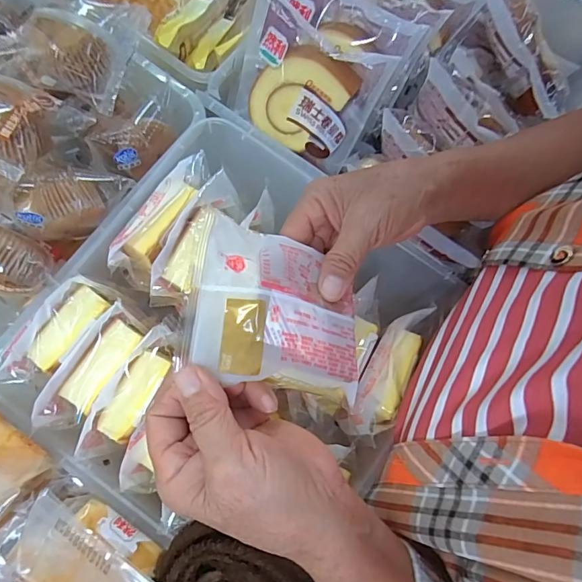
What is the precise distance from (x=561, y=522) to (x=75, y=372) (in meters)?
0.31

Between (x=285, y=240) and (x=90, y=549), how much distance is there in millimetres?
213

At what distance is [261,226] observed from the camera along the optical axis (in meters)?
0.39

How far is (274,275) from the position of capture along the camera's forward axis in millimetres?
246

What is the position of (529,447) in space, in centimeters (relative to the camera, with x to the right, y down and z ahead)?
(10.6, 7.1, 19.4)

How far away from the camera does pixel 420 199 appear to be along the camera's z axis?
0.27 metres

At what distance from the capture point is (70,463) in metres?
0.31

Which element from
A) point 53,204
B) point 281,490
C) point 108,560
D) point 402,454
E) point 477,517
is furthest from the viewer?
point 53,204

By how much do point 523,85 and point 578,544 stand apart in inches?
13.82

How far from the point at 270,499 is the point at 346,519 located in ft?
0.15

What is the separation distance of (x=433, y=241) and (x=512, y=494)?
7.29 inches

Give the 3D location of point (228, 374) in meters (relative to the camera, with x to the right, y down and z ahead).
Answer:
(-0.032, 0.043, 0.217)

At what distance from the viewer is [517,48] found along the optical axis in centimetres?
36.3

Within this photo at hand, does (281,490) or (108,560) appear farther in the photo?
(108,560)

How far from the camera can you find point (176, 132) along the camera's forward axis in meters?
0.39

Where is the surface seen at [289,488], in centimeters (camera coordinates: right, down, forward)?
(-0.1, 8.5, 18.0)

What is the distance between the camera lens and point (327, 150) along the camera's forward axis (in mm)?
397

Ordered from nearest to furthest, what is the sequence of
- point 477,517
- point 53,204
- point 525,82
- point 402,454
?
point 477,517 → point 402,454 → point 53,204 → point 525,82

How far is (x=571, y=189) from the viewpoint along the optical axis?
0.27 meters

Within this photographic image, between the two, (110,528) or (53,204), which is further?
(53,204)

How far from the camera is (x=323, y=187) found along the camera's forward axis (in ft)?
0.91

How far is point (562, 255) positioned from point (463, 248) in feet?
0.29

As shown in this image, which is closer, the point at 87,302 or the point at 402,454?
the point at 402,454
